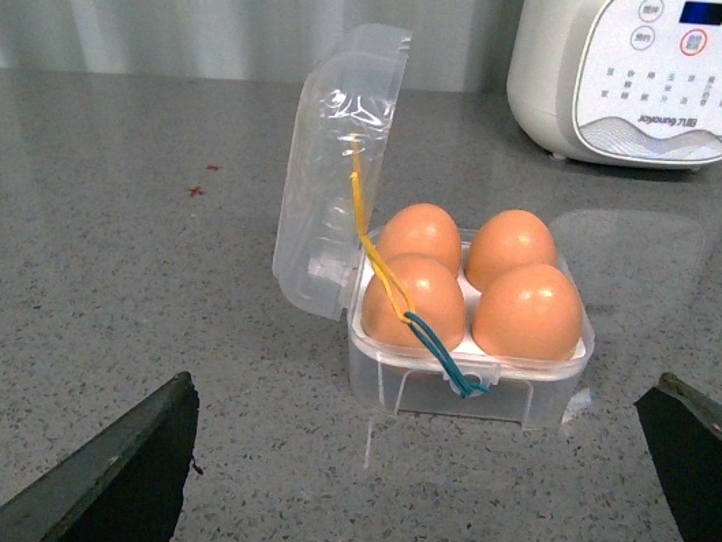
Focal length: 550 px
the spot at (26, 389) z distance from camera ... 231 mm.
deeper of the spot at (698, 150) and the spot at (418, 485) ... The spot at (698, 150).
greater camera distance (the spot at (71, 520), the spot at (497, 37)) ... The spot at (497, 37).
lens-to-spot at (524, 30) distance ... 499 mm.
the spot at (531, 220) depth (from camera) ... 254 mm.
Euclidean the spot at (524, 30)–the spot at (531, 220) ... 323 mm.
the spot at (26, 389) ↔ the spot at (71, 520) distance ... 200 mm.
